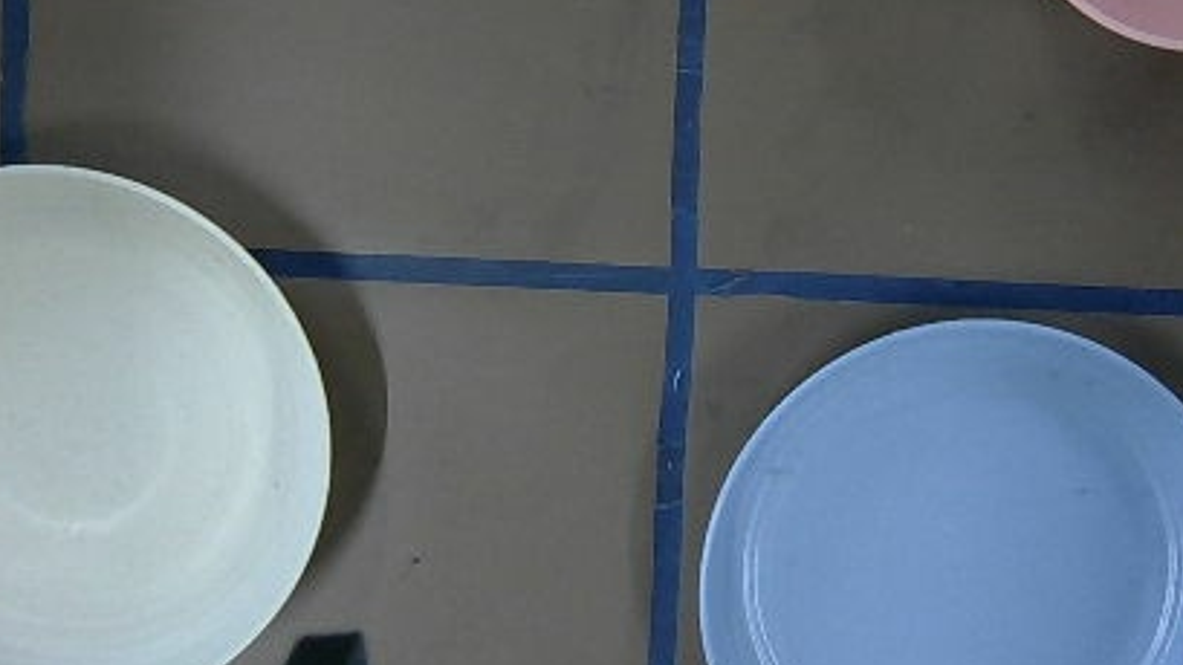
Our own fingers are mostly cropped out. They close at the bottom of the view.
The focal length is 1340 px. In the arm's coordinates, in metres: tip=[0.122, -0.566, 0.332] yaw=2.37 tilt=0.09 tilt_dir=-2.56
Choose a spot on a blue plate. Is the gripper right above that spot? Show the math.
Blue plate: at (970, 547)
Going straight down, the gripper lands at: (695, 323)
Error right in the picture ≈ 0.101 m
Error up in the picture ≈ -0.086 m
Picture right, in the arm's axes = (cos(yaw), sin(yaw)) = (cos(2.37), sin(2.37)) = (-0.717, 0.697)
Picture up, in the arm's axes = (-sin(yaw), cos(yaw)) = (-0.697, -0.717)
Move = error right × picture right + error up × picture up = 0.101 × (-0.717, 0.697) + (-0.086) × (-0.697, -0.717) = (-0.012, 0.132) m
Goal = tip + move = (0.122, -0.566) + (-0.012, 0.132) = (0.110, -0.434) m
Distance to move = √((-0.012)² + 0.132²) = 0.133 m
Lined up (within 0.02 m)? 0.133 ≥ 0.02, so no
